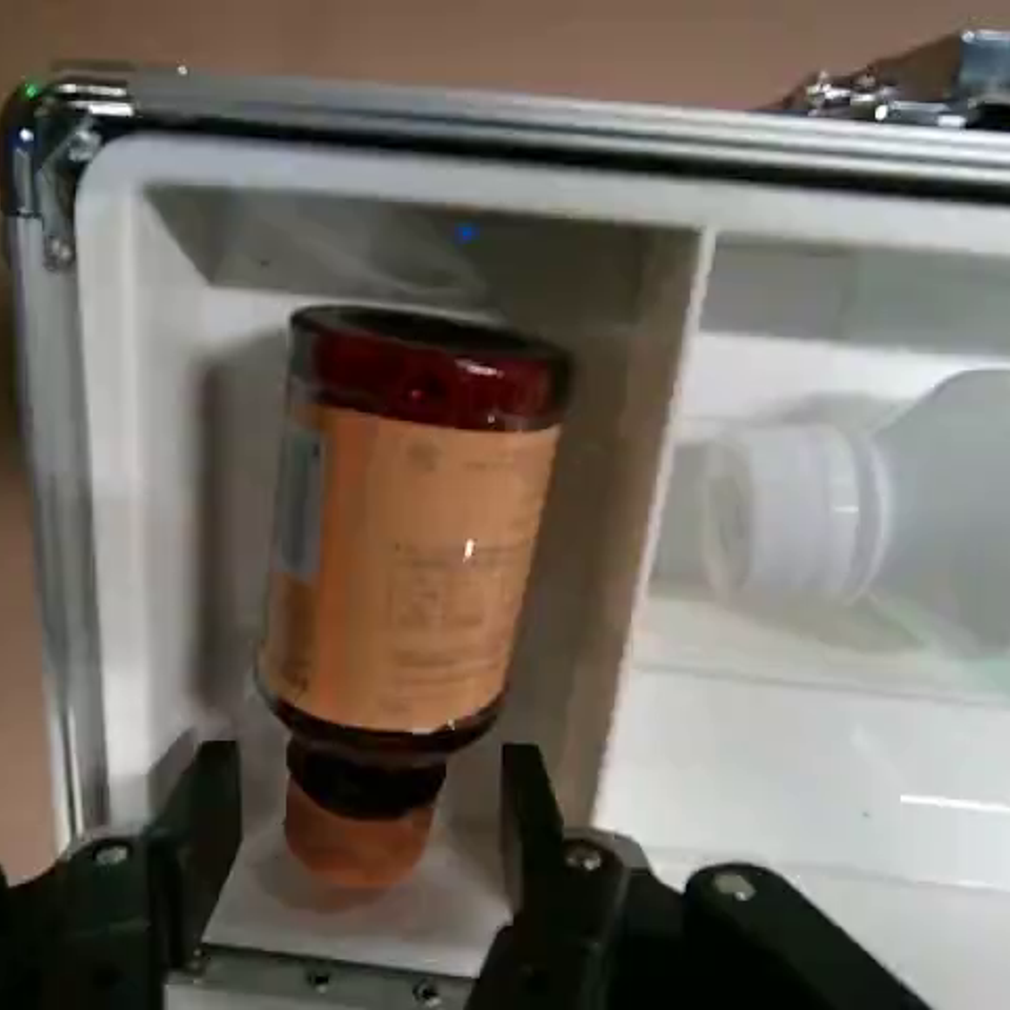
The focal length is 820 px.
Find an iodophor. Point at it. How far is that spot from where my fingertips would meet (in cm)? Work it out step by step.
Where the fingertips would meet: at (372, 781), depth ≈ 15.6 cm
Iodophor: at (402, 571), depth ≈ 11.8 cm
Ahead = object depth - fingertip depth = 11.8 - 15.6 = -3.8 cm
Right of the fingertips ≈ 0.6 cm
Down from the fingertips ≈ -4.3 cm
Straight-line distance = √(ahead² + right² + down²) = √((-3.8)² + 0.6² + (-4.3)²) = 5.8 cm
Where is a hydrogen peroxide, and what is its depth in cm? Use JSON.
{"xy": [918, 529], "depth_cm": 11.5}
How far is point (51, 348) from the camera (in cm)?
11.3
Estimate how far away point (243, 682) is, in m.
0.177
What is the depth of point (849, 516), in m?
0.116
